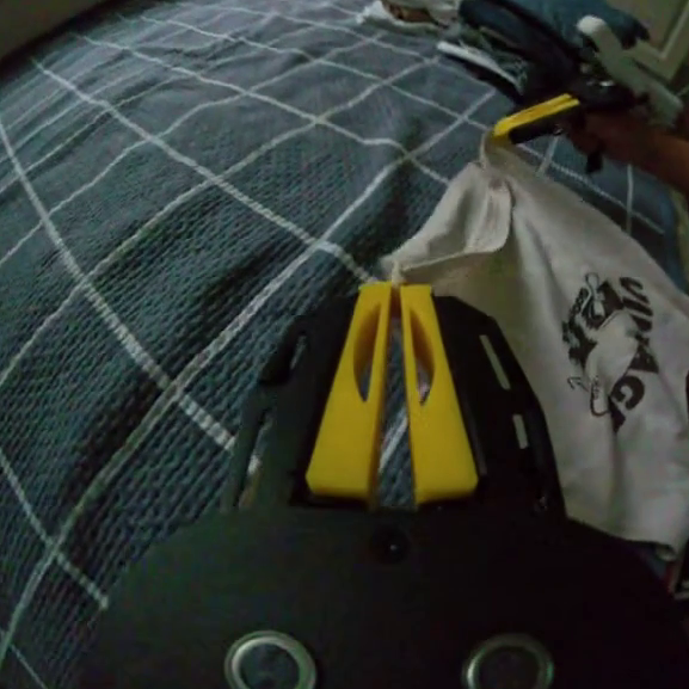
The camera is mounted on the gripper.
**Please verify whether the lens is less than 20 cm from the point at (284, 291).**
No

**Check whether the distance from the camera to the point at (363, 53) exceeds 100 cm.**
No

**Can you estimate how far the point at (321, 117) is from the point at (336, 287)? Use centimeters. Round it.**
34 cm

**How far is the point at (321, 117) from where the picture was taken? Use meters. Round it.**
0.46 m

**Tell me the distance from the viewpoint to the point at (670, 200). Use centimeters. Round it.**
44 cm

